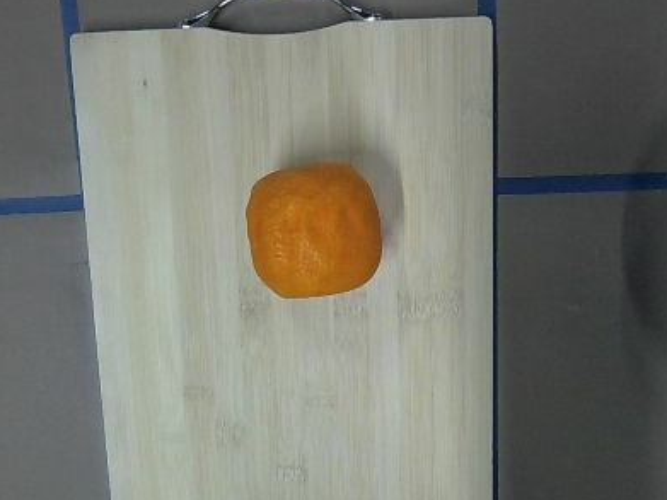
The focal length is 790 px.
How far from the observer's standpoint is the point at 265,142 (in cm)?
45.9

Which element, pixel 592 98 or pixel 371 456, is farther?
pixel 371 456

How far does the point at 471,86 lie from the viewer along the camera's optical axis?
440 millimetres

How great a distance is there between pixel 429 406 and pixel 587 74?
21.4 cm

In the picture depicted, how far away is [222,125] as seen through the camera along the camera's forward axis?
1.508ft

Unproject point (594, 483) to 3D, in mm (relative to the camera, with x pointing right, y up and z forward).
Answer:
(161, -145, 483)

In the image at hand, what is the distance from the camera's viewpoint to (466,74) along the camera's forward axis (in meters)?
0.440

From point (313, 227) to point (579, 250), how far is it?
169 millimetres

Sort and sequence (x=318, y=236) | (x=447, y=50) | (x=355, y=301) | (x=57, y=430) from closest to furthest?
(x=318, y=236) → (x=447, y=50) → (x=355, y=301) → (x=57, y=430)

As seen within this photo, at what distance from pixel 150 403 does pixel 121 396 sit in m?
0.019

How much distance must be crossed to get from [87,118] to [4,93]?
0.059m

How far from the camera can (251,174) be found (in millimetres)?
462

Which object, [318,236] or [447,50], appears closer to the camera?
[318,236]

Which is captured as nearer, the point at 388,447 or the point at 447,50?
the point at 447,50

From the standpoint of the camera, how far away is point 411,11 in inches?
17.62

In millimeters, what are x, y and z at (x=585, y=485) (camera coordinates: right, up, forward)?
(156, -146, 484)

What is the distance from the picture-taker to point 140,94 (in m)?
0.463

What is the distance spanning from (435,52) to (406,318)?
0.502 ft

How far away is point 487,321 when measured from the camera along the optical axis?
1.518 feet

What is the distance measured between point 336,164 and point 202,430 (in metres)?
0.193

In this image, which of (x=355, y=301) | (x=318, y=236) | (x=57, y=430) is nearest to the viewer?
(x=318, y=236)

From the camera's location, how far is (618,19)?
43.6cm

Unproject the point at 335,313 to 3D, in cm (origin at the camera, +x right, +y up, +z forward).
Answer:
(0.1, -3.8, 47.1)
